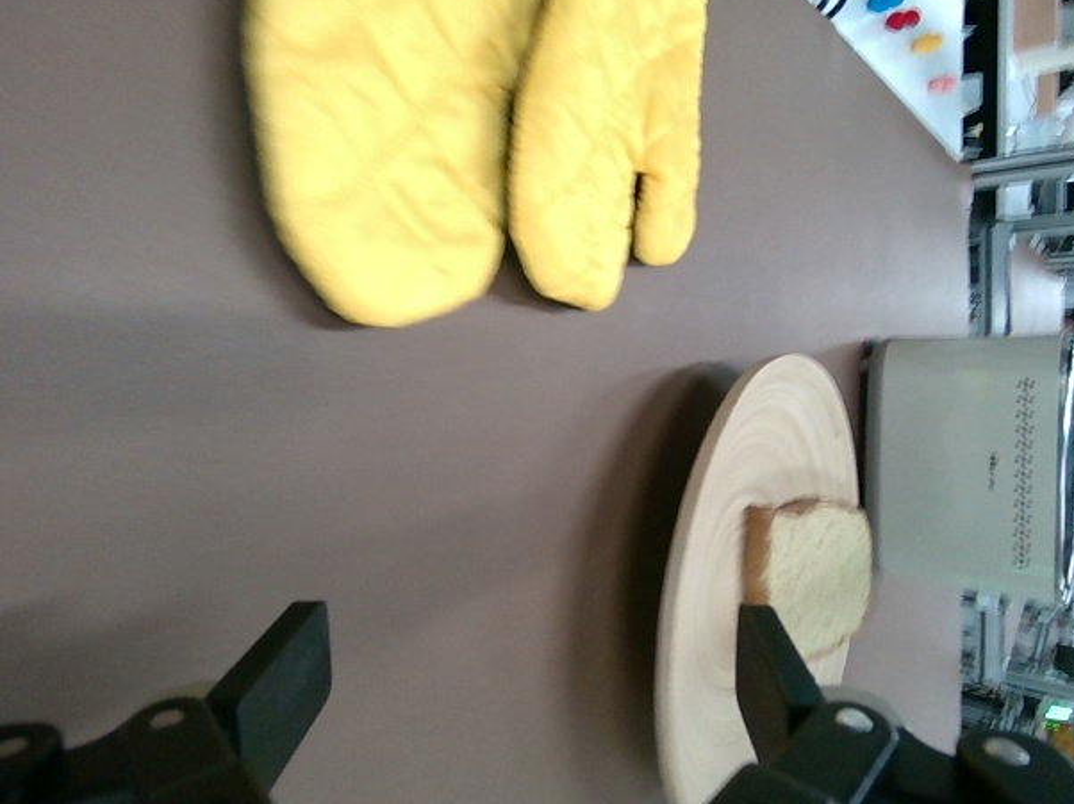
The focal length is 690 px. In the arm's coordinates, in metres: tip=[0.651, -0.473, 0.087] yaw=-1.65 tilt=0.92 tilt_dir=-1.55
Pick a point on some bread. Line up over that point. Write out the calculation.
Bread: pixel (807, 546)
Where the gripper would land: (324, 583)
Gap right in the image ≈ 0.323 m
Gap up in the image ≈ -0.048 m (as if seen from straight overhead; perspective puts the point's pixel above the landing spot)
Image right, in the arm's axes = (cos(yaw), sin(yaw)) = (cos(-1.65), sin(-1.65)) = (-0.079, -0.997)
Image up, in the arm's axes = (-sin(yaw), cos(yaw)) = (0.997, -0.079)
Move = gap right * image right + gap up * image up = 0.323 * (-0.079, -0.997) + (-0.048) * (0.997, -0.079) = (-0.073, -0.318) m
Goal = tip + move = (0.651, -0.473) + (-0.073, -0.318) = (0.578, -0.791) m
Length of the move = sqrt((-0.073)^2 + (-0.318)^2) = 0.326 m
Lined up to begin with (within 0.02 m)? 0.326 >= 0.02, so no
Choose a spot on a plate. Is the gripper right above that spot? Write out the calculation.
Plate: pixel (778, 439)
Where the gripper would land: (324, 583)
Gap right in the image ≈ 0.300 m
Gap up in the image ≈ 0.023 m
Image right, in the arm's axes = (cos(yaw), sin(yaw)) = (cos(-1.65), sin(-1.65)) = (-0.079, -0.997)
Image up, in the arm's axes = (-sin(yaw), cos(yaw)) = (0.997, -0.079)
Move = gap right * image right + gap up * image up = 0.300 * (-0.079, -0.997) + 0.023 * (0.997, -0.079) = (-0.001, -0.301) m
Goal = tip + move = (0.651, -0.473) + (-0.001, -0.301) = (0.650, -0.774) m
Length of the move = sqrt((-0.001)^2 + (-0.301)^2) = 0.301 m
Lined up (within 0.02 m)? 0.301 >= 0.02, so no
